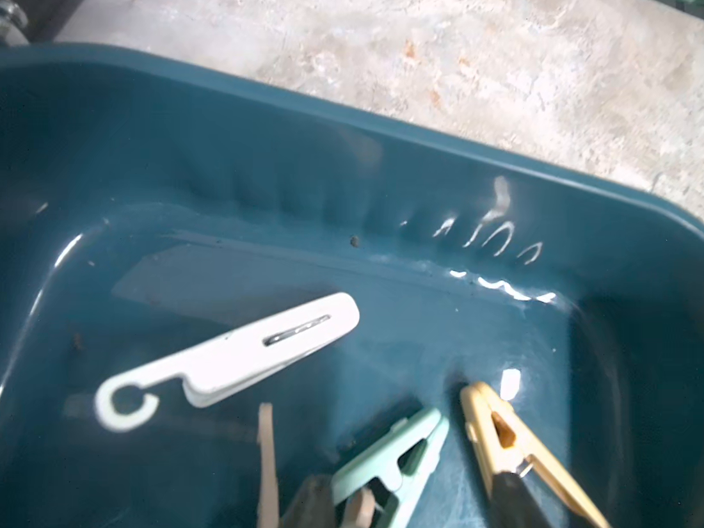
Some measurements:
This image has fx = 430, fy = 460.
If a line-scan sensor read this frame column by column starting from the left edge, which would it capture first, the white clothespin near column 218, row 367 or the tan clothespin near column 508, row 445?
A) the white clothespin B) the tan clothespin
A

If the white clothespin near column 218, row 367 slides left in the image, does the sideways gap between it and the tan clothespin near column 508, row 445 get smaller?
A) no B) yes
A

